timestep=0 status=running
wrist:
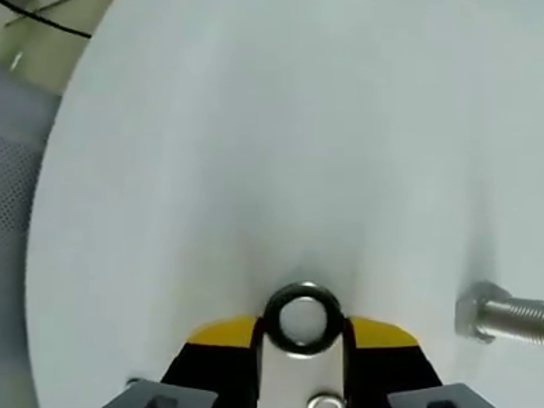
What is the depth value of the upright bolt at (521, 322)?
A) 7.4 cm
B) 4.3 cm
A
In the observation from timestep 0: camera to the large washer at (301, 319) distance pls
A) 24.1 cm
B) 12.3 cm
B
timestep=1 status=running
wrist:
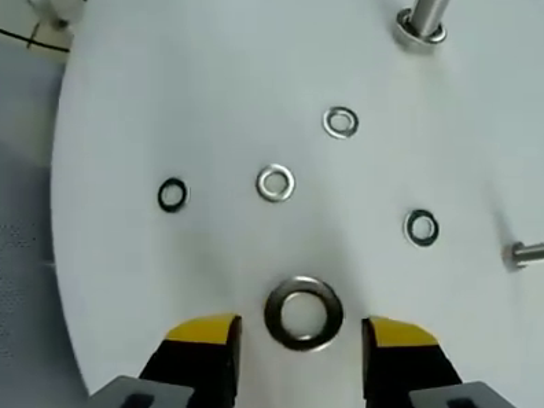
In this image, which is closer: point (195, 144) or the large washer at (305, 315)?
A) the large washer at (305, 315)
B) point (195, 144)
A
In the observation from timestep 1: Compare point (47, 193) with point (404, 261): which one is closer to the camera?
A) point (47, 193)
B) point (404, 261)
B
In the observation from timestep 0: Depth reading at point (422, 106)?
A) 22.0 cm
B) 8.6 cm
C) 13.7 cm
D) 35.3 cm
C
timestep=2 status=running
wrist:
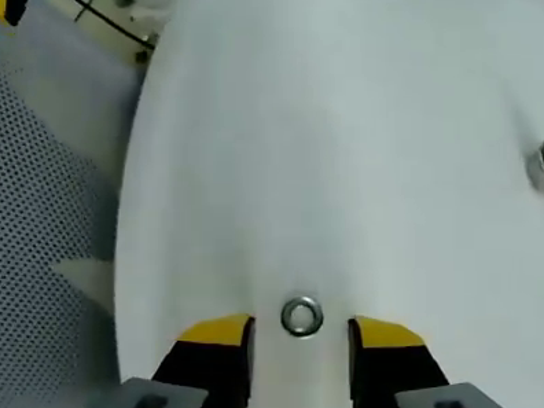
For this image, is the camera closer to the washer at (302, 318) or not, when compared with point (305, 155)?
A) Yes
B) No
A
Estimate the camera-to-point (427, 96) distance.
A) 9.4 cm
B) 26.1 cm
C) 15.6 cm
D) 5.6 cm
C
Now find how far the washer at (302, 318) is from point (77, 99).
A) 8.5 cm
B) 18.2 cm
B
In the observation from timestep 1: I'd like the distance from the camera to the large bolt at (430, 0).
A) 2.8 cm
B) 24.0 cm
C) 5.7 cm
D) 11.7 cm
D
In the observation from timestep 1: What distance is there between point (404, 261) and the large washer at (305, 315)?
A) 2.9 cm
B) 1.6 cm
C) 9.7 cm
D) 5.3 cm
D
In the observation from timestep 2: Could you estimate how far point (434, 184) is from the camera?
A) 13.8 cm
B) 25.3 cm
A
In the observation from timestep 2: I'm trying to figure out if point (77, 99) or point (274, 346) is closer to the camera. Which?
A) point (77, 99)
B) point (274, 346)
B
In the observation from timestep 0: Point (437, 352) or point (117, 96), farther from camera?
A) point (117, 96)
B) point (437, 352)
A
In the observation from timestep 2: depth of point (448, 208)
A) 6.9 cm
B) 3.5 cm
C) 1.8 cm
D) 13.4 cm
D
